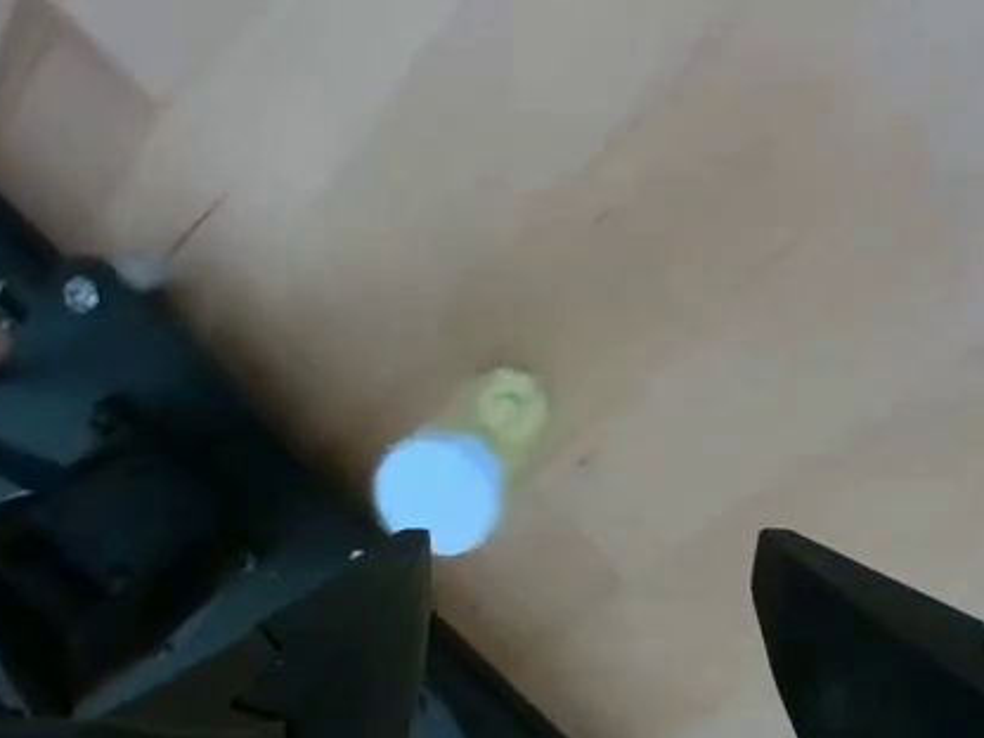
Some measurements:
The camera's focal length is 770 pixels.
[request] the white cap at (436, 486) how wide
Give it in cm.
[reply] 2.7 cm
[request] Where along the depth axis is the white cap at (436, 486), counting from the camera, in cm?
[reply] 16.0 cm
